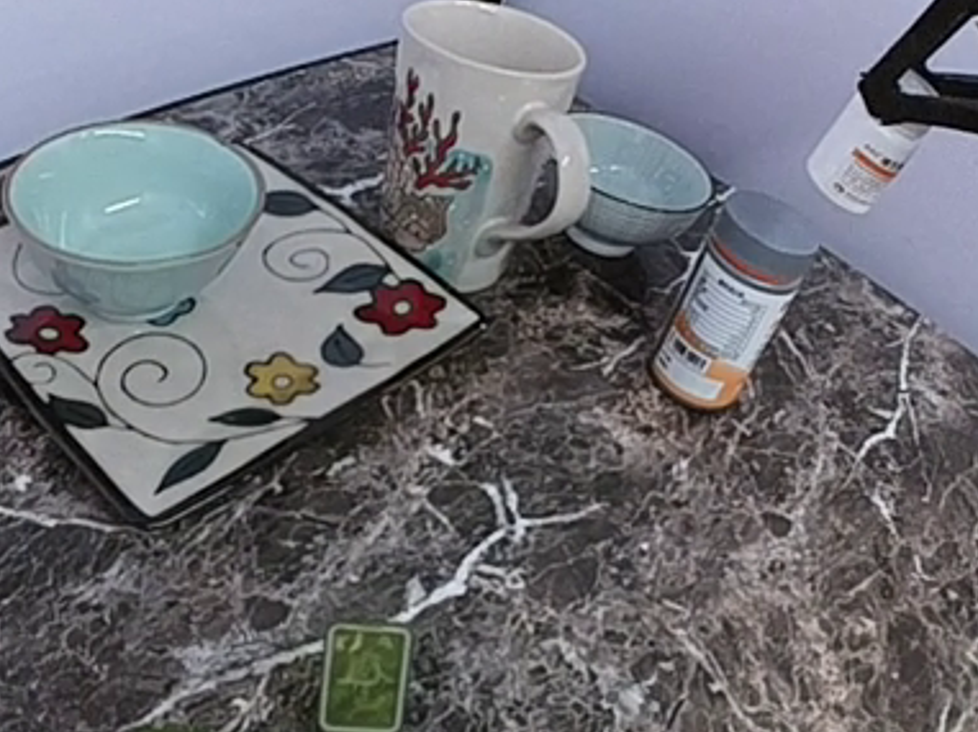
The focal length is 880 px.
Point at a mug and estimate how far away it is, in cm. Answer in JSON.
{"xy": [491, 73], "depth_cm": 37.4}
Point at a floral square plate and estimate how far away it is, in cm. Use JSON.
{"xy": [319, 314], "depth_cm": 43.5}
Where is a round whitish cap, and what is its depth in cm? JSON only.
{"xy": [758, 227], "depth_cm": 37.8}
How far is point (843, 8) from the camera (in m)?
0.57
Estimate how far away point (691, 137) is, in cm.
72.0
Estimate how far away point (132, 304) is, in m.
0.38
